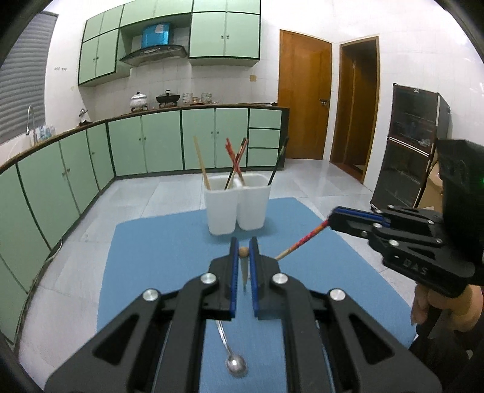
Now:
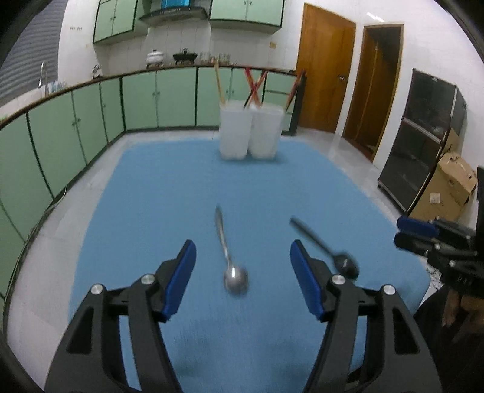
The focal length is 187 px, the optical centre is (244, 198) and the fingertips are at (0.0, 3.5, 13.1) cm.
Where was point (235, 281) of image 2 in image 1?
[236, 368]
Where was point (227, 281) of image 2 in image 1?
[228, 368]
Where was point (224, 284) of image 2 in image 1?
[227, 370]
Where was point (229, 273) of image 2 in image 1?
[230, 362]
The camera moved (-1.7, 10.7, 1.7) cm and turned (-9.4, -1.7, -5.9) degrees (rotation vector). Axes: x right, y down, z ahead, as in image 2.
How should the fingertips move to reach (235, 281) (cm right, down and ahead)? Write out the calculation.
In image 1: (236, 368)
Lens distortion: too large to triangulate
Depth ≈ 19.7 cm
Right of the camera ≈ -0.9 cm
Down from the camera ≈ 9.5 cm
Offset = (right, down, depth) - fingertips = (-0.9, 9.5, 19.7) - (0.0, 3.5, 13.1) = (-0.9, 6.0, 6.6) cm
Between the fingers? no
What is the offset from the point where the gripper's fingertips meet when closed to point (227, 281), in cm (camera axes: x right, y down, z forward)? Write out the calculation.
In image 1: (228, 368)
Lens distortion: too large to triangulate
Depth ≈ 19.7 cm
Right of the camera ≈ -1.9 cm
Down from the camera ≈ 9.4 cm
Offset = (right, down, depth) - fingertips = (-1.9, 9.4, 19.7) - (0.0, 3.5, 13.1) = (-1.9, 5.9, 6.6) cm
Between the fingers? no
